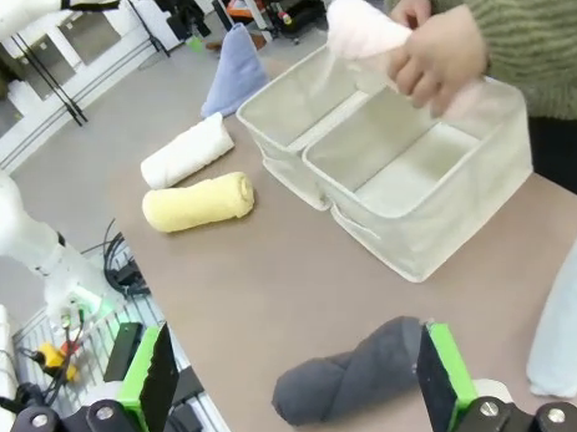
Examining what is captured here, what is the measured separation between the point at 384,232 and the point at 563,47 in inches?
12.37

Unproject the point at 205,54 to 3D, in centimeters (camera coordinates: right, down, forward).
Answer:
(-72.6, -140.6, 371.9)

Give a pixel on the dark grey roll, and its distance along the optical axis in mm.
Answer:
[355, 374], 486 mm

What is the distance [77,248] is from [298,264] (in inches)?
91.52

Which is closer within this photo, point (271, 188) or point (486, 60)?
point (486, 60)

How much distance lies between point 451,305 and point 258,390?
29.2cm

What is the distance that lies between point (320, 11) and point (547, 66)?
314.5 centimetres

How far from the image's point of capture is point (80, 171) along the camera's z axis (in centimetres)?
327.8

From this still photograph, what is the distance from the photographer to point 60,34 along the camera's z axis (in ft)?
12.049

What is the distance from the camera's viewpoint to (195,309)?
2.460 feet

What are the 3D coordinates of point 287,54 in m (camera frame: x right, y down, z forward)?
(-0.009, -1.162, 3.110)

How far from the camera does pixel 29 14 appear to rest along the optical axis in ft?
2.457

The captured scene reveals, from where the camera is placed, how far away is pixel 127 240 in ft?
3.104

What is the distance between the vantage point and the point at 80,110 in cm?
403.2

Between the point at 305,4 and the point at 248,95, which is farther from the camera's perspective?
the point at 305,4

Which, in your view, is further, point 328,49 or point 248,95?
point 248,95

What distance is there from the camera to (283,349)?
634 millimetres

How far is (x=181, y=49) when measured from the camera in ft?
13.327
